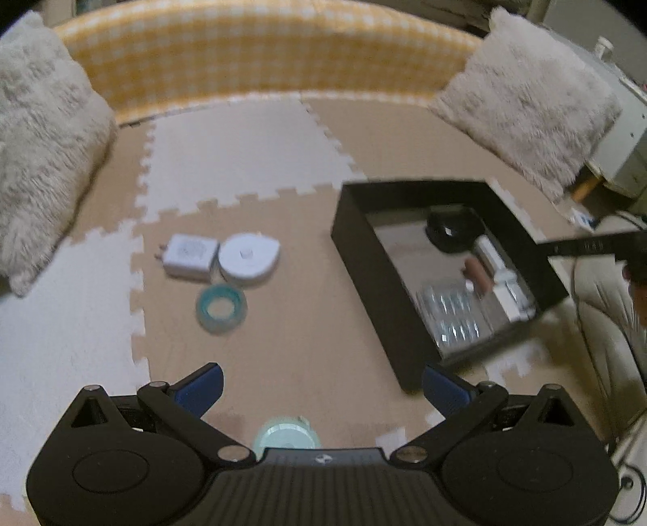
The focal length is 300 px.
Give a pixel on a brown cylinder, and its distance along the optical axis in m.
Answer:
[475,271], 0.294 m

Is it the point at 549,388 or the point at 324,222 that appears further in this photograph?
the point at 324,222

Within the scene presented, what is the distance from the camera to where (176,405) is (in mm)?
80

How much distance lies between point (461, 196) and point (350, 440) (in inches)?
11.83

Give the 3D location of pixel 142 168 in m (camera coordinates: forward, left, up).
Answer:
(0.339, 0.250, 0.177)

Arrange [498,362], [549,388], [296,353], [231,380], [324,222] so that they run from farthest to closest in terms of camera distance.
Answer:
[324,222] → [498,362] → [296,353] → [231,380] → [549,388]

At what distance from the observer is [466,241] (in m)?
0.317

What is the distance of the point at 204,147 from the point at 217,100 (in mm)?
169

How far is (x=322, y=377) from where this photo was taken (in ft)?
0.770

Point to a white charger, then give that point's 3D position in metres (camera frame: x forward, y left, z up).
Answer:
(187, 257), at (0.248, 0.119, 0.034)

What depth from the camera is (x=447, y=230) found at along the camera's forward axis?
1.020ft

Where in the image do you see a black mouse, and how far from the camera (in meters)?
(454,228), 0.314 meters

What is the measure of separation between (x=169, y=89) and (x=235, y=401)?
0.525 meters

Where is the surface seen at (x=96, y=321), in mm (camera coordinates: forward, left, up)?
(222, 210, -24)

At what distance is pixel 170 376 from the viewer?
0.213 meters

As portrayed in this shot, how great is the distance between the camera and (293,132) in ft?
1.395

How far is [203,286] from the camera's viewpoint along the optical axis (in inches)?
10.27

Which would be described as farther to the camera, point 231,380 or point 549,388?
point 231,380

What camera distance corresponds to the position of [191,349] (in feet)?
0.747

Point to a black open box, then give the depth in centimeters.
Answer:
(352,226), 26.0 centimeters

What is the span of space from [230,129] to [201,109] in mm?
116

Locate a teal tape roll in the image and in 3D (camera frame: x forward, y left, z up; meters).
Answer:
(220,307), at (0.252, 0.088, -0.011)

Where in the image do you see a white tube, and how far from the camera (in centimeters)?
[499,275], 29.4 centimeters
